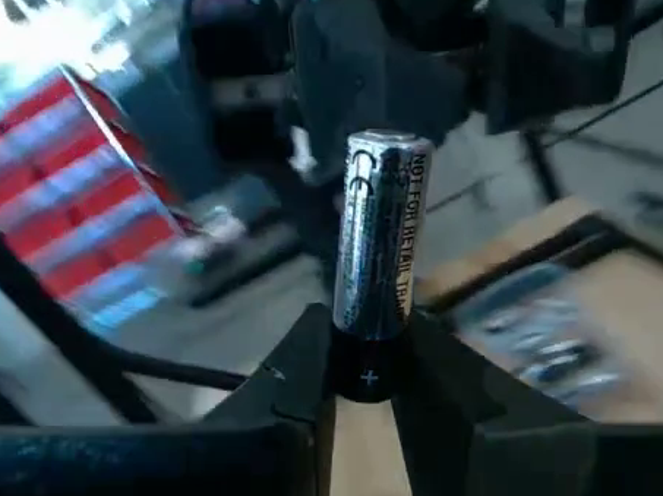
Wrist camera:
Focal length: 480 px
Operator: How far should the jaws open to grab the small silver battery @ (387, 154) in millimeters?
Robot: 13 millimetres
Operator: Find the distance between the small silver battery @ (387, 154) and the camera. In millimeters, please.
Robot: 74 millimetres
Operator: Check the length of the small silver battery @ (387, 154). In millimeters, please.
Robot: 36 millimetres
